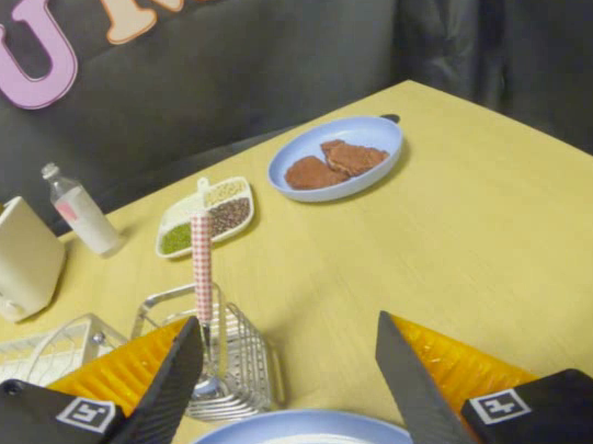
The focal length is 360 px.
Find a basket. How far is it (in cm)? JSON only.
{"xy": [238, 390], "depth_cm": 19.7}
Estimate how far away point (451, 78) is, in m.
0.795
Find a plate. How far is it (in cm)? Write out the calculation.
Location: (375, 133)
Opposite edges: (271, 181), (402, 138)
Apparent size = √((402 − 271)² + (181 − 138)²) = 138 px
Physical size ≈ 20.2 cm
Distance from the camera = focal length × physical size ÷ apparent size = 360 × 20.2 ÷ 138 = 52.7 cm
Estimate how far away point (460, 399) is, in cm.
7.6
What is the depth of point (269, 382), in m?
0.231
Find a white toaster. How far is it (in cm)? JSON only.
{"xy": [9, 261], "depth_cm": 44.5}
